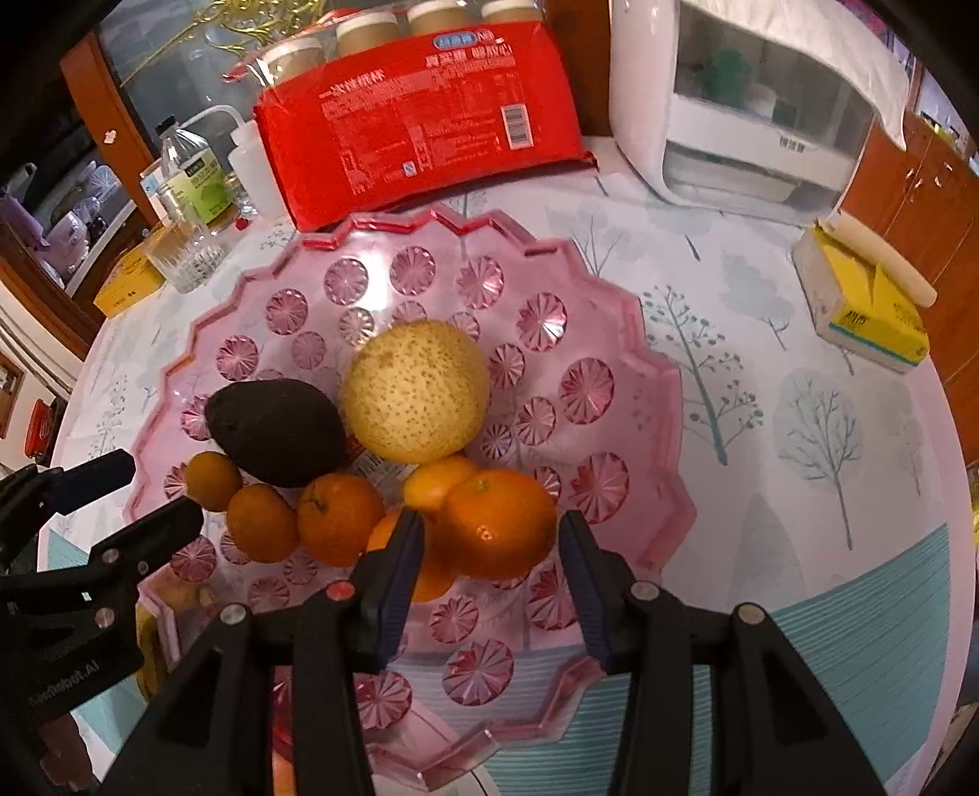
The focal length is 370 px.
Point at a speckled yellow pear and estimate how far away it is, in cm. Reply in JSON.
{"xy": [415, 392], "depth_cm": 13.5}
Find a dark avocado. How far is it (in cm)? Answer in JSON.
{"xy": [276, 432], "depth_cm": 15.2}
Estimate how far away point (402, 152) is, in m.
0.244
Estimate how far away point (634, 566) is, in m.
0.106
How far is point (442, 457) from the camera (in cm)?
15.4
